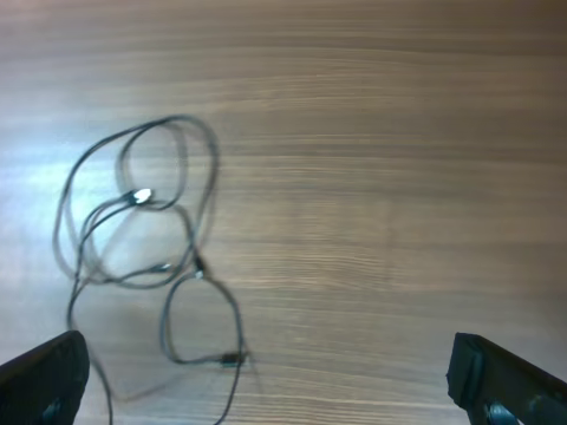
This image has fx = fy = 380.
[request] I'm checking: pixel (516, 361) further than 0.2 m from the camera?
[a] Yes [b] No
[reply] [b] No
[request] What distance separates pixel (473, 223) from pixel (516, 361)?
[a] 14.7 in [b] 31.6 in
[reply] [a] 14.7 in
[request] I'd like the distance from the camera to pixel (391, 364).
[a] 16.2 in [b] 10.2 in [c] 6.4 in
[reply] [a] 16.2 in
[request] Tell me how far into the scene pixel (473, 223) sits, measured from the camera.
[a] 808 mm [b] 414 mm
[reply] [b] 414 mm
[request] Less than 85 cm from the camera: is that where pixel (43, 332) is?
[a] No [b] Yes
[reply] [b] Yes
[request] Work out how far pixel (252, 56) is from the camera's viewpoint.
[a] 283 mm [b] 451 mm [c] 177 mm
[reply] [b] 451 mm
